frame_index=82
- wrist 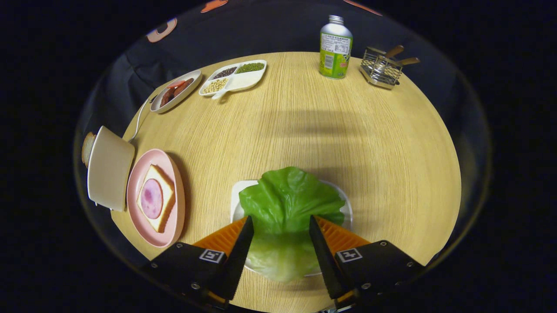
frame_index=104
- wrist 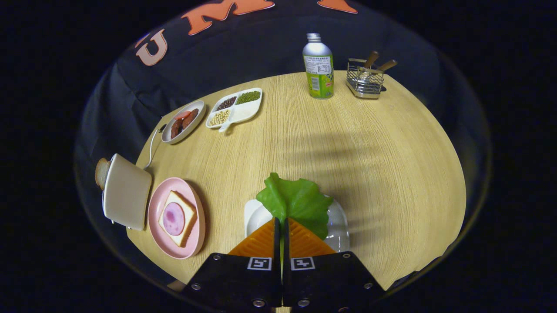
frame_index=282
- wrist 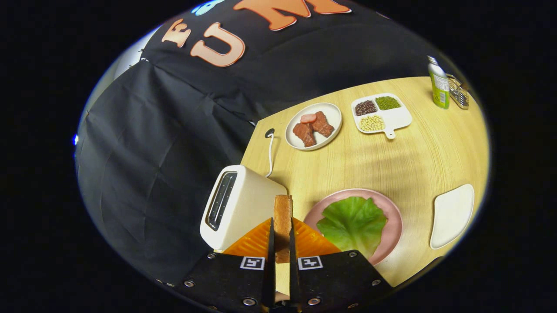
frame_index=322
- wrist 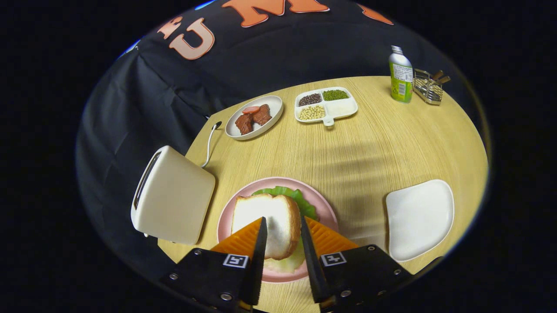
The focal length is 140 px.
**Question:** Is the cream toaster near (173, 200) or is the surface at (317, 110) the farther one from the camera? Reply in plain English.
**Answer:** I think the surface at (317, 110).

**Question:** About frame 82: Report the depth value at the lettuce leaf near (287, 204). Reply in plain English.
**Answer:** 5.5 inches.

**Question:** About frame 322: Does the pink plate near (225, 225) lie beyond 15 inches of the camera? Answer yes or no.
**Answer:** No

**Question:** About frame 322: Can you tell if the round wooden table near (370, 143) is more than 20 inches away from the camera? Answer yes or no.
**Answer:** No

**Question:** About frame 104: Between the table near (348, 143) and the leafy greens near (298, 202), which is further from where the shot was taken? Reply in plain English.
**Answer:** It would be the table.

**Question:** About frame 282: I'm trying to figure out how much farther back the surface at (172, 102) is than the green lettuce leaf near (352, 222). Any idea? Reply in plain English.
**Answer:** Just about 18.0 inches.

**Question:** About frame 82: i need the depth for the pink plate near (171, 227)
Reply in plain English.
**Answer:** Looks like 6.2 inches.

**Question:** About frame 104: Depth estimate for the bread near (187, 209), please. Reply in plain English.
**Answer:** 8.1 inches or so.

